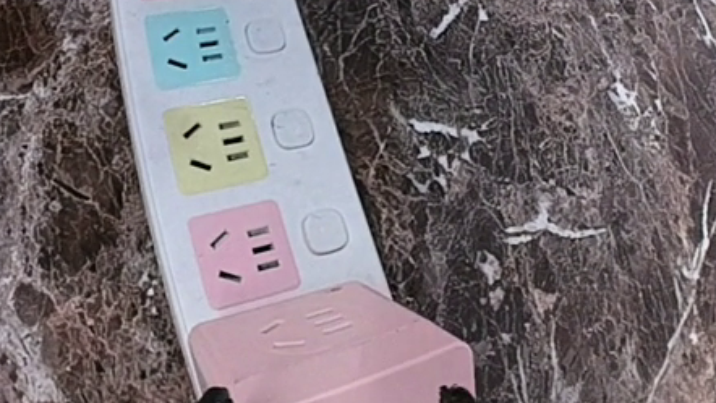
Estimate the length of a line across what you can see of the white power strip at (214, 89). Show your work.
Actual size ≈ 7.8 cm
Edge pixels: (129, 116), (313, 59)
Size in the image = √((313 − 129)² + (116 − 59)²) = 193 px
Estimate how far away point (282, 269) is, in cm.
19.2
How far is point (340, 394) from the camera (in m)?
0.109
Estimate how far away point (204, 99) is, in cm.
20.7
